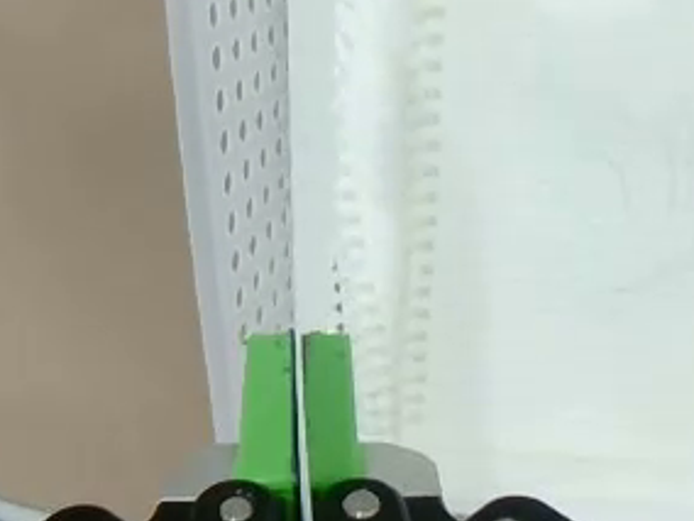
Input: How far is the white perforated basket located at (211, 72) from where the picture was taken? (in inches) Tell me briefly.
Output: Maybe 9.0 inches.
Input: whats closer to the camera the point at (152, 184) or the point at (59, 468)
Answer in a sentence.
Output: The point at (152, 184) is the nearer one.
Input: Looking at this photo, would you say the point at (130, 380) is nearer to the camera than the point at (421, 79)?
Output: no
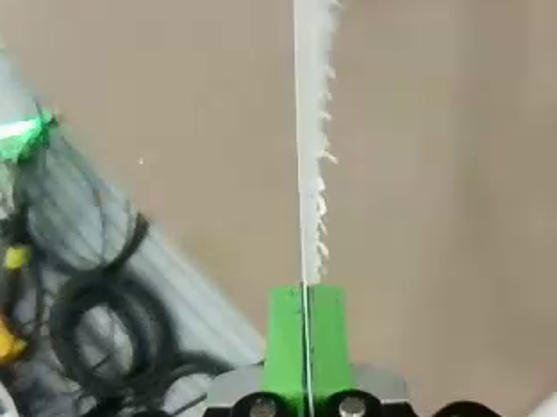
Input: How far is the point at (359, 380) from where the picture was taken? (in inches) Tell me briefly.
Output: Maybe 4.9 inches.
Input: whats closer to the camera the point at (511, 47) or the point at (106, 230)
Answer in a sentence.
Output: The point at (511, 47) is the nearer one.
Input: Looking at this photo, would you say the point at (213, 138) is nearer to the camera than the point at (11, 114)?
Output: yes
